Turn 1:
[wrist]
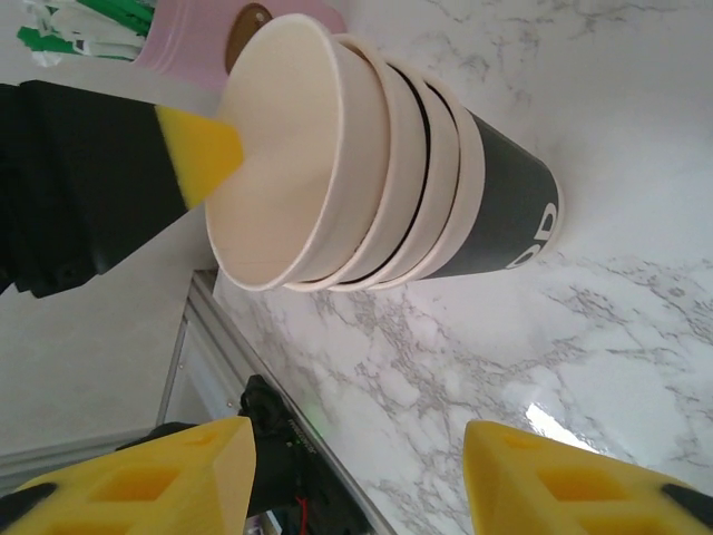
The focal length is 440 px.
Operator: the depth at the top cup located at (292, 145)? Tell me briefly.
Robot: 16.2 centimetres from the camera.
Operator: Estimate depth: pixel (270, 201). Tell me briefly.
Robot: It's 16.6 centimetres away.
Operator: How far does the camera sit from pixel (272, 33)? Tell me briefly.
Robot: Around 14.2 centimetres.
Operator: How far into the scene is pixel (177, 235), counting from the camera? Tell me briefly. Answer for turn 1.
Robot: Somewhere near 57.2 centimetres.
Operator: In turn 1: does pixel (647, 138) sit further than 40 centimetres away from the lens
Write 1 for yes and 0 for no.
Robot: 0
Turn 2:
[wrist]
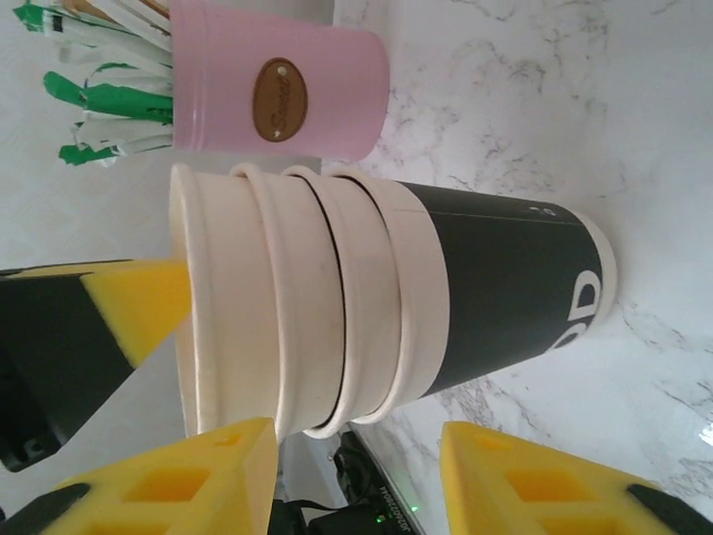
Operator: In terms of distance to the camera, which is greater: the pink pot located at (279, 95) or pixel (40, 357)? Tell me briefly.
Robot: The pink pot located at (279, 95) lies farther out.
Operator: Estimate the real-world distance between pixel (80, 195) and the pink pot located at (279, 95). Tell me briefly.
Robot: My estimate is 27.3 centimetres.
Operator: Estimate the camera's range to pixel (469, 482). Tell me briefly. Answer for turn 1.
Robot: The camera is 8.9 centimetres from pixel (469, 482).
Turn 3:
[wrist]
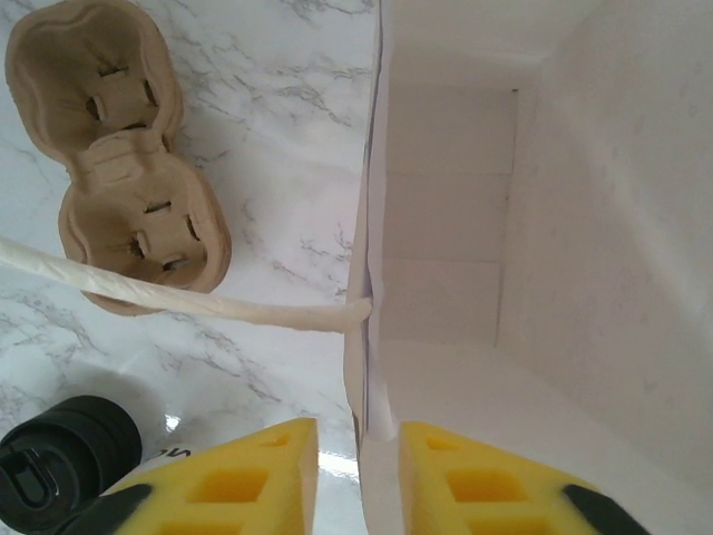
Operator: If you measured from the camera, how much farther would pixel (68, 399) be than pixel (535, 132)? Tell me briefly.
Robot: That's about 5.1 centimetres.
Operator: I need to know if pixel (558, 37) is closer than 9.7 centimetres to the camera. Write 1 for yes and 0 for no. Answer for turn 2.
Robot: 0
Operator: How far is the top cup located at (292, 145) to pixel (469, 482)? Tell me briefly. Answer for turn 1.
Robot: Around 12.5 centimetres.
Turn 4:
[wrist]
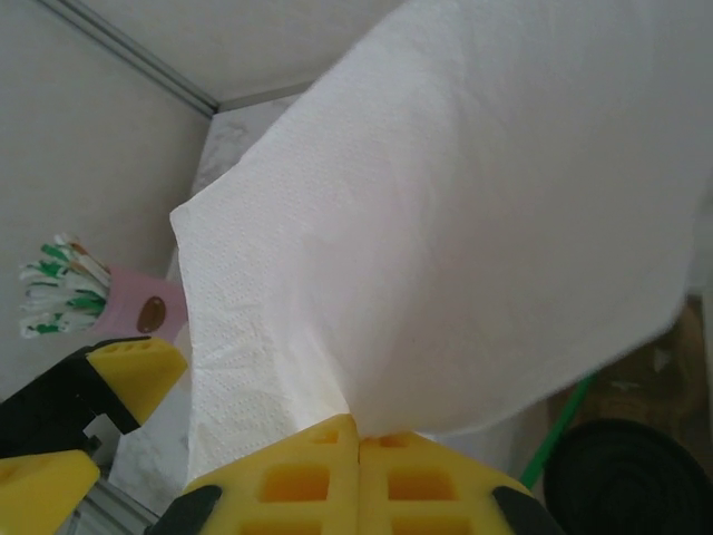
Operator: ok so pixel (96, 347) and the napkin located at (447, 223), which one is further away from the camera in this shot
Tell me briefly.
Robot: The farther one is pixel (96, 347).
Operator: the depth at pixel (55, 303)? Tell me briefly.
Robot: Its depth is about 62.6 centimetres.
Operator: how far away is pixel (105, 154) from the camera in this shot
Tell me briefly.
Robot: About 76.6 centimetres from the camera.
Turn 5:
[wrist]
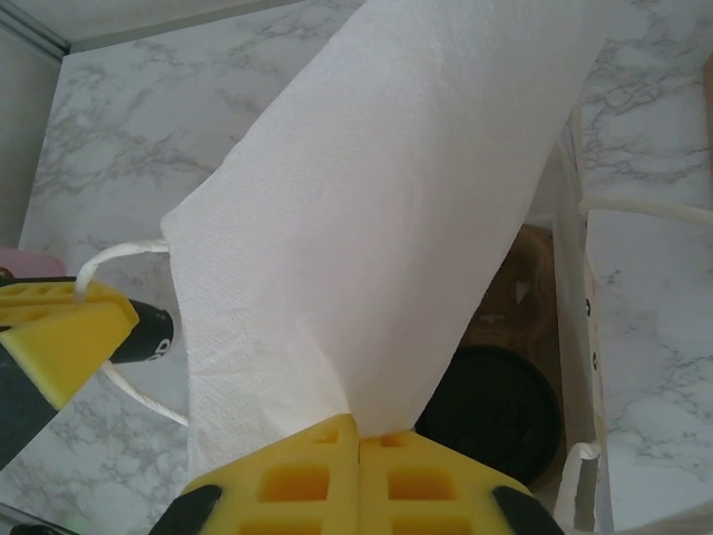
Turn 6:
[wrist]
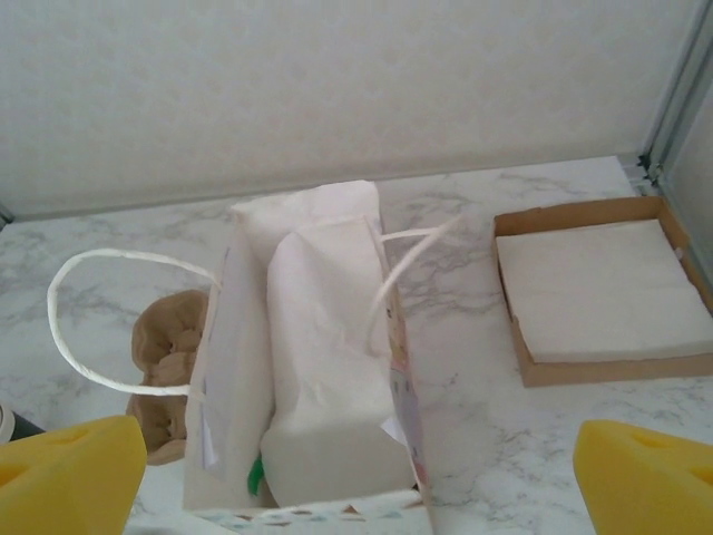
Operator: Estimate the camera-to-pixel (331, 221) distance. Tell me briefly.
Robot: 33.7 centimetres, roughly.
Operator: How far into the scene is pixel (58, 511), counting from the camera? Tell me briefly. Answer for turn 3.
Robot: Depth: 30.9 centimetres.
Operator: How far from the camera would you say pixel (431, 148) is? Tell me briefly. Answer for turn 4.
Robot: 9.8 centimetres or so.
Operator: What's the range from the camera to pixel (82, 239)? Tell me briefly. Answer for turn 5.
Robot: Approximately 64.4 centimetres.
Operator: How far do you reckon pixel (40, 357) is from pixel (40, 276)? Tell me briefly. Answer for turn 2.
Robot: They're about 2.6 centimetres apart.
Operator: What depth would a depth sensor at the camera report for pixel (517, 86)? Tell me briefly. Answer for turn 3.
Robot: The depth is 34.1 centimetres.
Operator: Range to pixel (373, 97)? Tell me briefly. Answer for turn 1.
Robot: Maybe 12.1 centimetres.
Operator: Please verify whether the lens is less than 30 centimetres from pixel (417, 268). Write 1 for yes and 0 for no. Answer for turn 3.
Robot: 0
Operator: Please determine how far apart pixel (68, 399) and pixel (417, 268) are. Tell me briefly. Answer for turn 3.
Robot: About 31.2 centimetres, straight-line.
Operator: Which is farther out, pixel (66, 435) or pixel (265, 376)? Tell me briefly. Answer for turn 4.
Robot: Pixel (66, 435), it's more distant.
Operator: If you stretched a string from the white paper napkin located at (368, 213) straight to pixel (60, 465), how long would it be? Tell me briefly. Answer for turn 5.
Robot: About 67.2 centimetres.
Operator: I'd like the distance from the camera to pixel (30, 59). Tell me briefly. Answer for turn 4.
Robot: Roughly 66.7 centimetres.
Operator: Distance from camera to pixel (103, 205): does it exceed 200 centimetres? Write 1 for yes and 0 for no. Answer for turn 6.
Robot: 0
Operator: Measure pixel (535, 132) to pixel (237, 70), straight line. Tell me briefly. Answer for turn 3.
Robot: My estimate is 23.5 centimetres.
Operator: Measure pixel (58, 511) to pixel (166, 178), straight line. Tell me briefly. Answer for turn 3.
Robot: I get 24.8 centimetres.
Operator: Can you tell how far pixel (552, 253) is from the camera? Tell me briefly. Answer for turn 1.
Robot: About 24.2 centimetres.
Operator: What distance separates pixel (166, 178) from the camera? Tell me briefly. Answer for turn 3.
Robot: Approximately 31.0 centimetres.
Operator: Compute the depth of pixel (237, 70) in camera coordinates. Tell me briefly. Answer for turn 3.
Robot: Around 35.0 centimetres.
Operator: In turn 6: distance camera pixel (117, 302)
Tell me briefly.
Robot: Pixel (117, 302) sits about 66.8 centimetres away.
